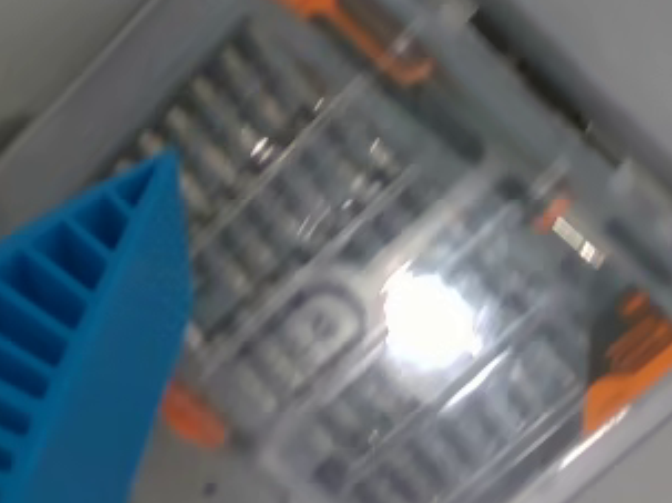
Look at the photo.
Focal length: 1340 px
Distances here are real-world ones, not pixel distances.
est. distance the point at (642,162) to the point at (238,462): 14 cm
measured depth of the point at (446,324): 35 cm
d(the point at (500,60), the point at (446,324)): 7 cm
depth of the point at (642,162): 35 cm
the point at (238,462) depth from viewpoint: 39 cm
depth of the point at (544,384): 35 cm
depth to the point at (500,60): 32 cm
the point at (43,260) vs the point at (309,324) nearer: the point at (43,260)
